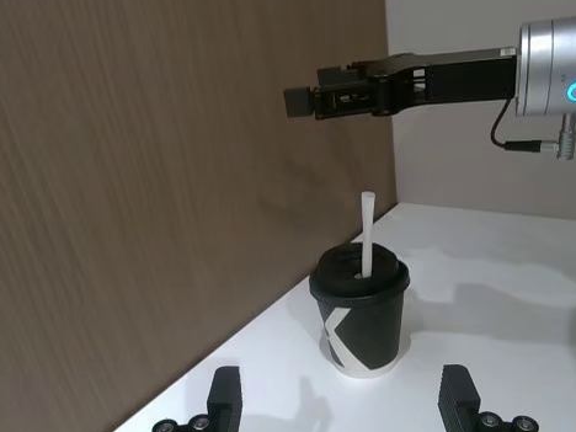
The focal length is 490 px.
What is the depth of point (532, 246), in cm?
66.8
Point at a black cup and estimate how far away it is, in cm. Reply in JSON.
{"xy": [362, 308], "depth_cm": 40.7}
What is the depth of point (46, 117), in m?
0.343
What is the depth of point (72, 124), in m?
0.359
